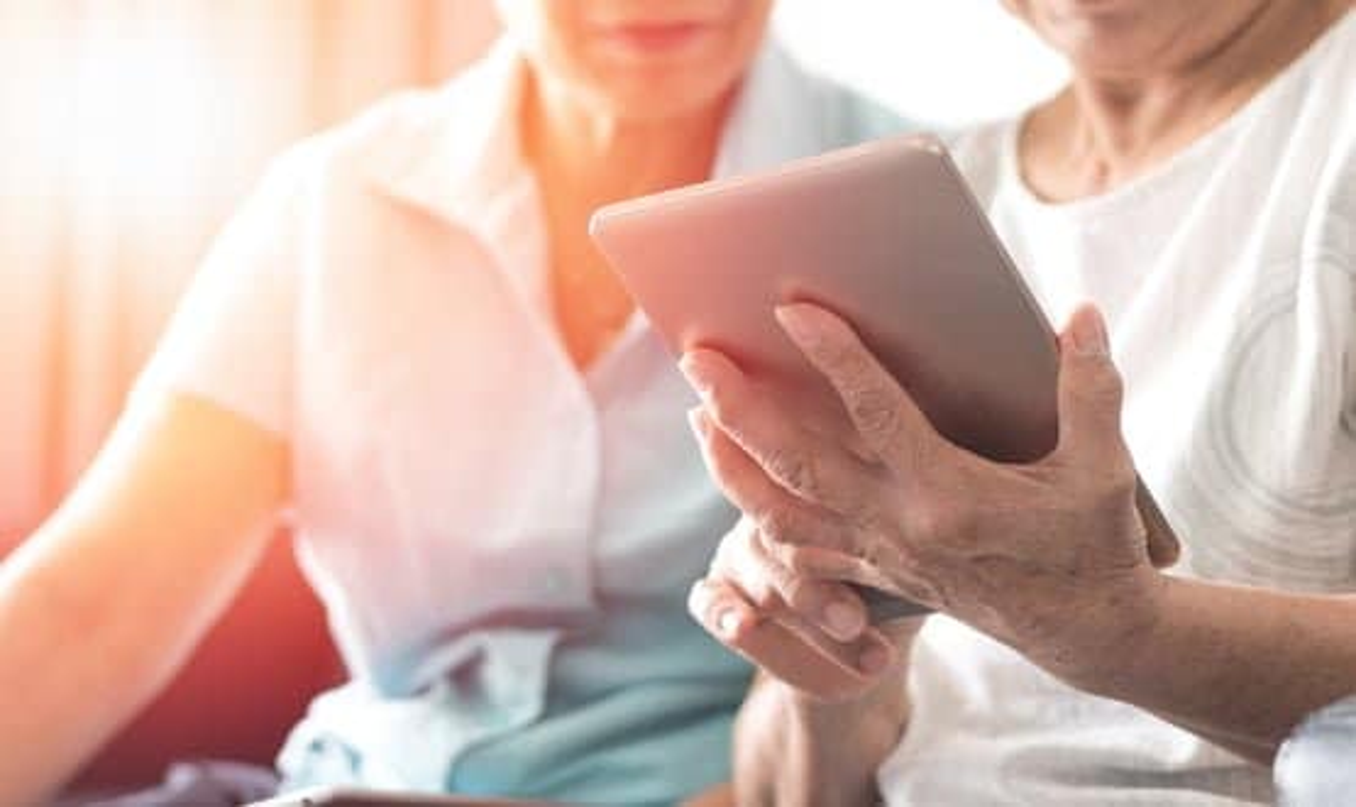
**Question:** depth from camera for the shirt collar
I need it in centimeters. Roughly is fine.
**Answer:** about 142 cm

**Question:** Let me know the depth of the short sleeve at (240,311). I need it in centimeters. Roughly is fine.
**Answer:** about 140 cm

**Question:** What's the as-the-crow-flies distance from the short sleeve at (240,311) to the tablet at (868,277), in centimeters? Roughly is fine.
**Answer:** about 48 cm

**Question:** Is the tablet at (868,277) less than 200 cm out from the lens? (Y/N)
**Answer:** Y

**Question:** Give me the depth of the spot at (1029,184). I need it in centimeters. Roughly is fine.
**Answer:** about 129 cm

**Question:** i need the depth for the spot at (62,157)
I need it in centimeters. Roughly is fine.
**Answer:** about 171 cm

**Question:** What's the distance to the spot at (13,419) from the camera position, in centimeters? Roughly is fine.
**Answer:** about 170 cm

